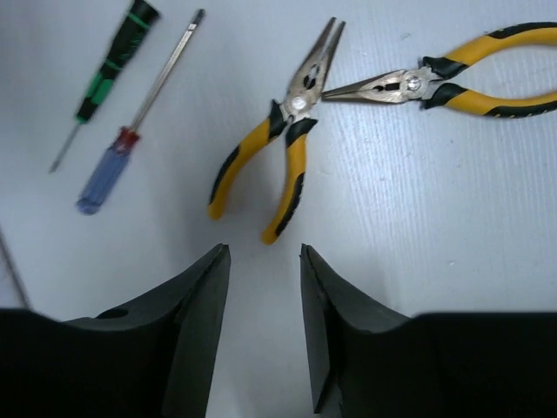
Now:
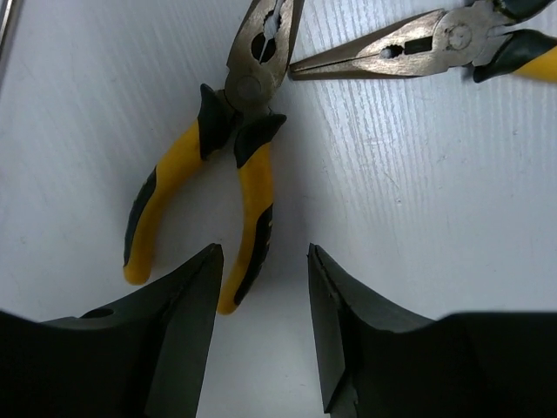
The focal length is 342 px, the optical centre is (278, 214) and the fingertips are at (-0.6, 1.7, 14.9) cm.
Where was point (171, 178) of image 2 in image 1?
[249, 148]
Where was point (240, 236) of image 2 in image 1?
[284, 188]
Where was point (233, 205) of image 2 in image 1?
[282, 168]
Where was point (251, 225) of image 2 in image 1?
[291, 182]
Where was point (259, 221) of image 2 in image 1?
[296, 180]
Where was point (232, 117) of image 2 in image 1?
[287, 117]
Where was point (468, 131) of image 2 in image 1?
[424, 138]
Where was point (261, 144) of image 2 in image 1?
[302, 134]
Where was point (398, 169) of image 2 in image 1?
[382, 159]
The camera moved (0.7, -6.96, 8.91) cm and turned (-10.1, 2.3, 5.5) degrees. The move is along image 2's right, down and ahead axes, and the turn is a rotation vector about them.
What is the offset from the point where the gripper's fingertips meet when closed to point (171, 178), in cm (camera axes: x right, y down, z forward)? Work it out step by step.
In image 1: (249, 148)
Lens distortion: small
Without the rotation = (249, 148) rotated by (10.1, -2.3, -5.5) degrees = (224, 86)
Parallax in y = 86 - 178 = -92 px
Pixels from centre = 86 - 214 = -128 px
Depth = (focal length * move down - pixels from centre * move ahead) / parallax = (342 * (-6.96) - (-128) * 8.91) / (-92) = (-2380.32 - (-1140.48)) / (-92) = -1239.84 / (-92) = 13.5 cm
Right of the camera = (x - centre x) * depth / focal length = (171 - 278) * 13.5 / 342 = -4.2 cm
Down from the camera = (y - centre y) * depth / focal length = (178 - 214) * 13.5 / 342 = -1.4 cm
From the fingertips = (right, down, depth) - fingertips = (-4.2, -1.4, 13.5) - (-0.6, 1.7, 14.9) = (-3.6, -3.1, -1.4) cm
Is that point where the fingertips would close? no
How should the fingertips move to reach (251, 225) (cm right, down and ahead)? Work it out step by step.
In image 1: (291, 182)
Lens distortion: small
Without the rotation = (291, 182) rotated by (10.1, -2.3, -5.5) degrees = (271, 119)
Parallax in y = 119 - 225 = -106 px
Pixels from centre = 119 - 214 = -95 px
Depth = (focal length * move down - pixels from centre * move ahead) / parallax = (342 * (-6.96) - (-95) * 8.91) / (-106) = (-2380.32 - (-846.45)) / (-106) = -1533.87 / (-106) = 14.5 cm
Right of the camera = (x - centre x) * depth / focal length = (251 - 278) * 14.5 / 342 = -1.1 cm
Down from the camera = (y - centre y) * depth / focal length = (225 - 214) * 14.5 / 342 = 0.5 cm
From the fingertips = (right, down, depth) - fingertips = (-1.1, 0.5, 14.5) - (-0.6, 1.7, 14.9) = (-0.5, -1.2, -0.4) cm
Is that point where the fingertips would close? maybe
